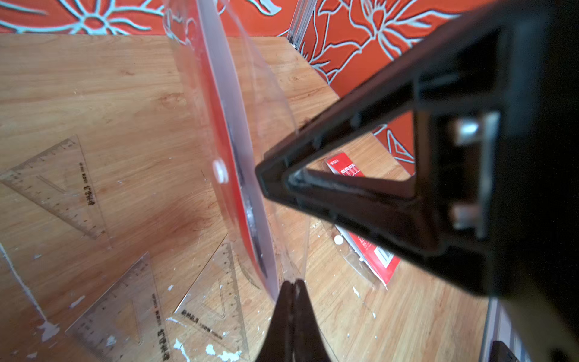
Query: what is distance of point (x=373, y=29) to the camera
No need to be exact.
Result: about 477 millimeters
Query: Estimate the depth separation of point (x=177, y=158) relative to point (x=303, y=160). No need to be exact.
Result: about 198 millimeters
Query: Estimate the camera's range to point (x=103, y=301). No need to be exact.
Result: about 179 millimeters
Query: So how far away from us is point (x=343, y=15) in this picture? No need to be exact.
Result: about 514 millimeters
